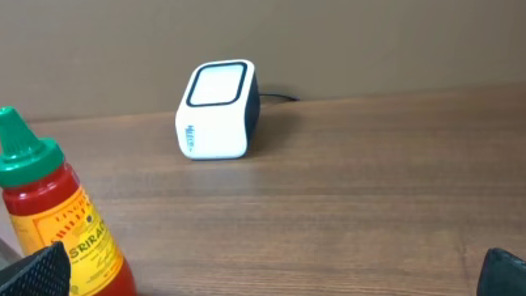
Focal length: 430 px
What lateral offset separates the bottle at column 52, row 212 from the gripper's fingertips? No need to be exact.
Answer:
14 cm left
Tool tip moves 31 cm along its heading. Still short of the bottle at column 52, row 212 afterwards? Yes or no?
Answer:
No
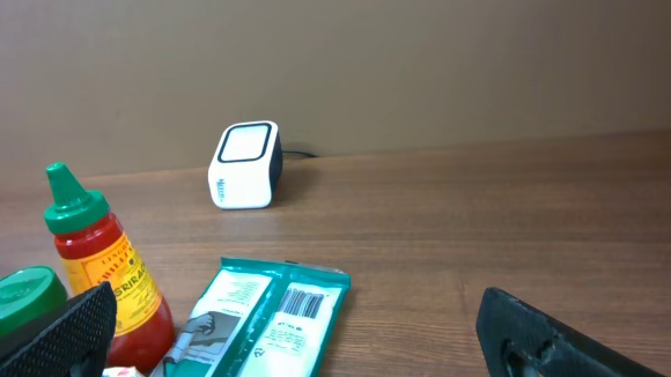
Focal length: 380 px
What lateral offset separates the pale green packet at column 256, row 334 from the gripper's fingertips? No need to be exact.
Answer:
3 cm left
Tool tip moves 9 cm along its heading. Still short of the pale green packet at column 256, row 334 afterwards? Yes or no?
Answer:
Yes
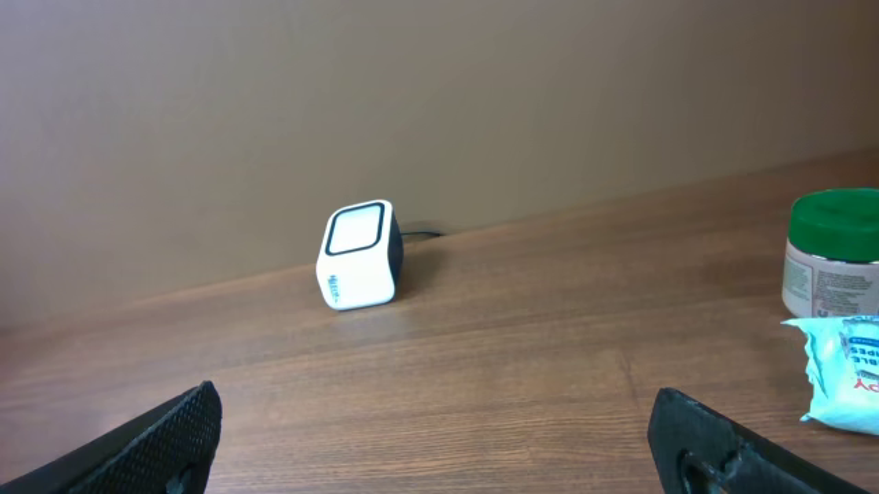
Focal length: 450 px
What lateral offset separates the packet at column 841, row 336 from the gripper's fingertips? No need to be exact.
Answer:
24 cm right
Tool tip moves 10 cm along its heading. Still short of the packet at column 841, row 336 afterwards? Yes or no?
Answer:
Yes
